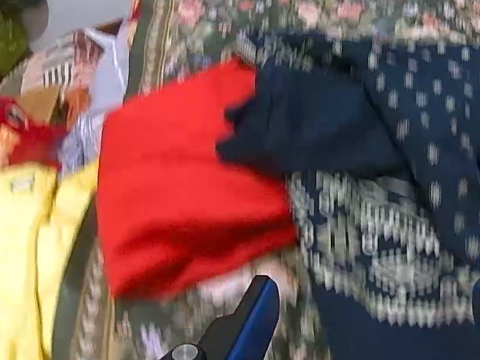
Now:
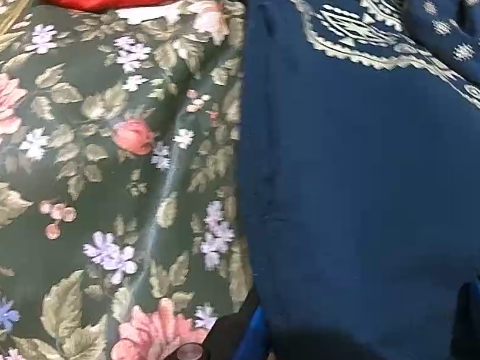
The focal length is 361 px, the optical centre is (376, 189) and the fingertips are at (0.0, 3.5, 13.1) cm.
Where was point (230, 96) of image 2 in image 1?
out of view
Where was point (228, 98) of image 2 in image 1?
out of view
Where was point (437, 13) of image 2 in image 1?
[466, 226]
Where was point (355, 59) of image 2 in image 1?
[412, 321]
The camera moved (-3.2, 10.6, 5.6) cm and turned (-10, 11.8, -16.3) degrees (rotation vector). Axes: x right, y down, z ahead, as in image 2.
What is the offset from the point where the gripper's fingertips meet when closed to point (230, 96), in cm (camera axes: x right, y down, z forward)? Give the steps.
In image 1: out of view, so can't triangulate
Depth by eye ~ 17.1 cm
Right of the camera ~ -7.5 cm
Down from the camera ~ -4.8 cm
From the fingertips = (right, down, depth) - fingertips = (-7.5, -4.8, 17.1) - (0.0, 3.5, 13.1) = (-7.5, -8.3, 4.0) cm
Is that point where the fingertips would close? no
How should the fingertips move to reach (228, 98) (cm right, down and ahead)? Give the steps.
In image 1: out of view, so can't triangulate
Depth by eye ~ 17.1 cm
Right of the camera ~ -7.6 cm
Down from the camera ~ -4.7 cm
From the fingertips = (right, down, depth) - fingertips = (-7.6, -4.7, 17.1) - (0.0, 3.5, 13.1) = (-7.6, -8.2, 4.0) cm
Is that point where the fingertips would close? no
